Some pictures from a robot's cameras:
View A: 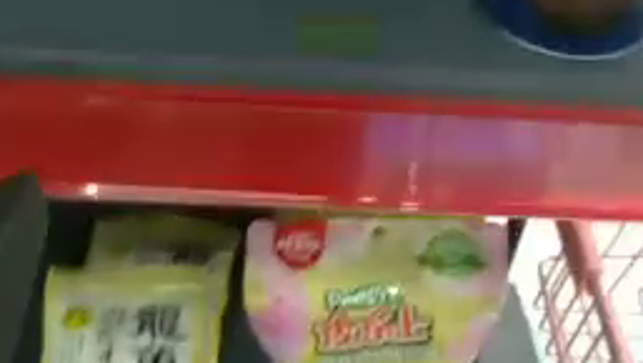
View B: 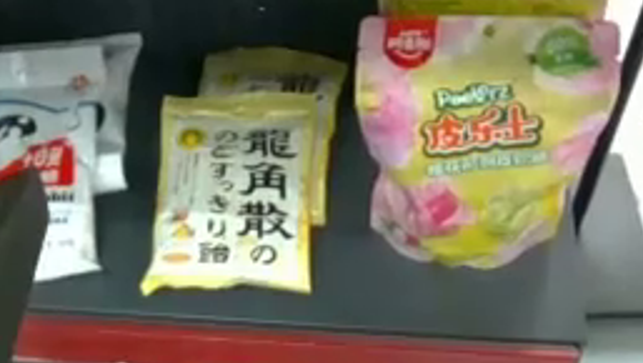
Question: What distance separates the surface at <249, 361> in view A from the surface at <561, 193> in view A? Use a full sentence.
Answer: In the real scene, the surface at <249, 361> in view A and the surface at <561, 193> in view A are separated by 428mm, point to point.

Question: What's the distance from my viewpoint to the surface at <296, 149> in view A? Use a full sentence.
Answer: The surface at <296, 149> in view A sits 274mm from the camera.

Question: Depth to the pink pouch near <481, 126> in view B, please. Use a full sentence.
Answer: The pink pouch near <481, 126> in view B appears at a camera distance of 562mm.

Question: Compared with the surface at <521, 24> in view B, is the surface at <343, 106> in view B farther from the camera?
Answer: Yes

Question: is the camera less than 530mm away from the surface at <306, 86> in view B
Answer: No

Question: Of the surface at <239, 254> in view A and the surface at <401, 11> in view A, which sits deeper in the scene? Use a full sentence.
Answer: Comparing the surface at <239, 254> in view A with the surface at <401, 11> in view A, the object at greater depth is the surface at <239, 254> in view A.

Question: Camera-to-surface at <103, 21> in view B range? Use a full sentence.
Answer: As far as I can tell, the surface at <103, 21> in view B is 774mm from the camera.

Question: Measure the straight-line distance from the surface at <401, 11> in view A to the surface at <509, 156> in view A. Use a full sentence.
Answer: The segment joining the surface at <401, 11> in view A and the surface at <509, 156> in view A has a length of 63mm.

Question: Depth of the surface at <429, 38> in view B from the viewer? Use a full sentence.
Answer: The surface at <429, 38> in view B lies at roughly 551mm from the camera.

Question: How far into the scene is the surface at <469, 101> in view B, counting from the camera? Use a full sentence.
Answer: The depth of the surface at <469, 101> in view B is 554mm.

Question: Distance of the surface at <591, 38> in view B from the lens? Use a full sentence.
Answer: As far as I can tell, the surface at <591, 38> in view B is 543mm from the camera.

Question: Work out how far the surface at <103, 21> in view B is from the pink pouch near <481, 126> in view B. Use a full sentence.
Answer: The real-world distance between the surface at <103, 21> in view B and the pink pouch near <481, 126> in view B is approximately 394mm.

